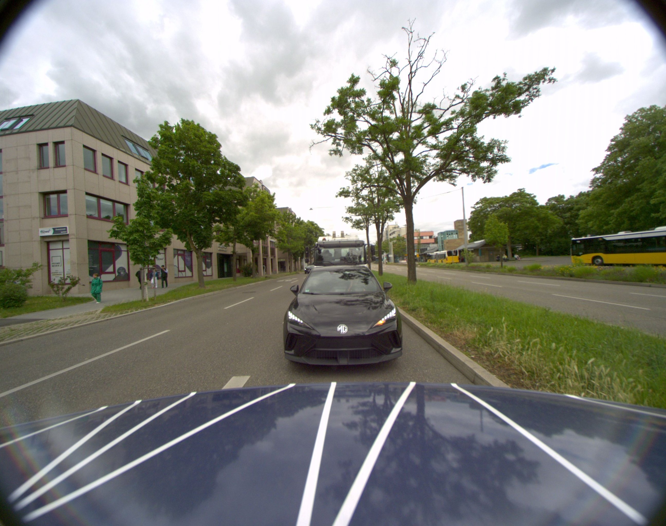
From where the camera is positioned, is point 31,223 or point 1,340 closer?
point 1,340

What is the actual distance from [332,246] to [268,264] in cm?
3375

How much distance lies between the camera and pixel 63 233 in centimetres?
1543

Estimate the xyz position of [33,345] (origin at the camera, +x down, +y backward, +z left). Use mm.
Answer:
(1909, -5570, 7173)

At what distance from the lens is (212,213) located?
1674 centimetres

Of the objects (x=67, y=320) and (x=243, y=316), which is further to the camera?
(x=67, y=320)

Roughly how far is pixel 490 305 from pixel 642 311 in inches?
171

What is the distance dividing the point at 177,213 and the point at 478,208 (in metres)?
49.3

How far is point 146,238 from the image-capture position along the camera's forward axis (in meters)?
11.2

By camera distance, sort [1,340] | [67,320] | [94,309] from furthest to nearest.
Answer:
[94,309] → [67,320] → [1,340]

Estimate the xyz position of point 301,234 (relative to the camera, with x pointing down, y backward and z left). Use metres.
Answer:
(-5.04, -38.04, 5.39)

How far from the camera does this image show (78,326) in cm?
741

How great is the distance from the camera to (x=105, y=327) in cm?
711

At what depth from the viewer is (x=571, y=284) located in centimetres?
1374

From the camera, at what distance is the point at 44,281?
15.7 meters

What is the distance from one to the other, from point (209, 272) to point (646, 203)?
4646 cm

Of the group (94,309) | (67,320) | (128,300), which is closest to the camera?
(67,320)

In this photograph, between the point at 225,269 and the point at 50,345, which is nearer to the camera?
the point at 50,345

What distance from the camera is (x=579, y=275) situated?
1465 centimetres

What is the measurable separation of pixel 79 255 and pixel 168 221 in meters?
5.85

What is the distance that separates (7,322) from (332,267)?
12.7m

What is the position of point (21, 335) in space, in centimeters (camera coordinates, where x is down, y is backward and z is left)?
(200, -671, 898)

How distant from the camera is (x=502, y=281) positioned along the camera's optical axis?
647 inches
